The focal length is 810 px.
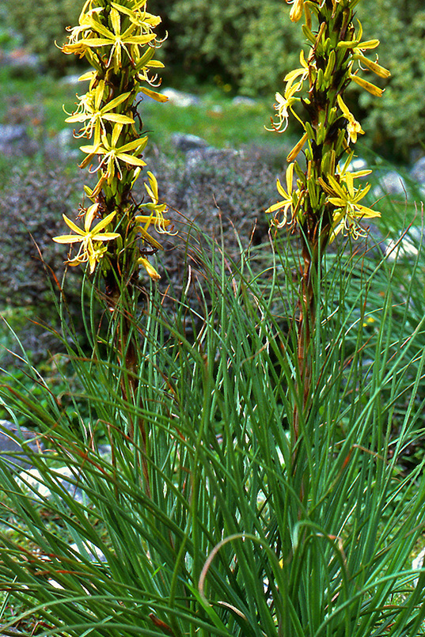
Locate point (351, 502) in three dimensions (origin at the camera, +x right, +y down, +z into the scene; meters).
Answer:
(0.36, 0.47, 2.03)

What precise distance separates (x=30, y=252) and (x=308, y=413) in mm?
2810

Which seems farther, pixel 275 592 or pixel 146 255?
pixel 146 255

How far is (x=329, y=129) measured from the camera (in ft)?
5.87

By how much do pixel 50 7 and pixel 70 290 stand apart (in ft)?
23.8

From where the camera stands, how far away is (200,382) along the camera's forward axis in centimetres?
227

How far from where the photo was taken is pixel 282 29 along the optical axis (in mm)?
8147

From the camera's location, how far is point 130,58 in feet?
6.38

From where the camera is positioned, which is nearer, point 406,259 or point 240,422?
point 240,422

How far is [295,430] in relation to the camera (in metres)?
1.90

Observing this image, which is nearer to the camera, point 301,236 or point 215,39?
point 301,236

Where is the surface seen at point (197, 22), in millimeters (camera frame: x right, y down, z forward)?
(-173, -3504, 9754)

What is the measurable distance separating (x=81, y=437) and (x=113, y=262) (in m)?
1.11

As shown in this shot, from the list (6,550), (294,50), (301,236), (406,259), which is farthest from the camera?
(294,50)

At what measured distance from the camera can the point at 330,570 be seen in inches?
69.7

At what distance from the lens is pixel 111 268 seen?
2.05 meters

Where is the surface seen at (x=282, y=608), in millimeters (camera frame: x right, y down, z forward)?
(142, 592, 1619)

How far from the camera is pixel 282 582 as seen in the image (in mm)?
1562

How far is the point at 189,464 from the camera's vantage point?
1.85 m

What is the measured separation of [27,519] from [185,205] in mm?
2686

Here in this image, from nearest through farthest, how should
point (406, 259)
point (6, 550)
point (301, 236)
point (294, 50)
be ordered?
point (6, 550) → point (301, 236) → point (406, 259) → point (294, 50)

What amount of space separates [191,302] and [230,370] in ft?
5.22

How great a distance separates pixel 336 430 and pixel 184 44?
826 cm
